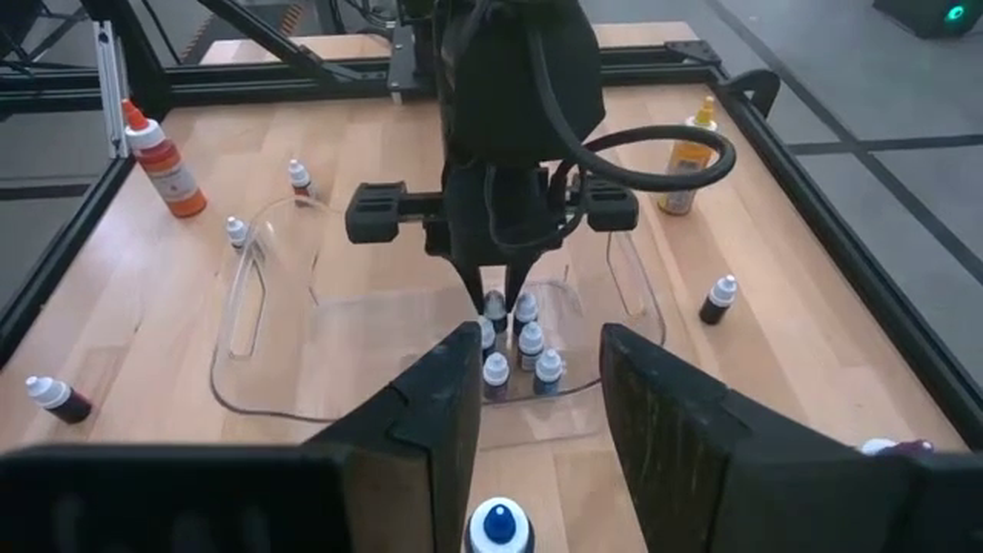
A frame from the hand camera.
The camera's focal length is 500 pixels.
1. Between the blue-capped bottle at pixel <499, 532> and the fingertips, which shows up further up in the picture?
the fingertips
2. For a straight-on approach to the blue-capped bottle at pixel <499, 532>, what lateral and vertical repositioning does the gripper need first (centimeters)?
0.8 centimetres to the left / 13.4 centimetres down
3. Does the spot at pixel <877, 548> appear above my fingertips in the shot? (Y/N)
N
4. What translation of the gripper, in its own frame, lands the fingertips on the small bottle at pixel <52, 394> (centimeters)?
31.3 centimetres to the left / 13.8 centimetres down / 19.3 centimetres forward
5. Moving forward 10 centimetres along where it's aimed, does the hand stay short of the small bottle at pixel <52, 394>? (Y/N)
Y
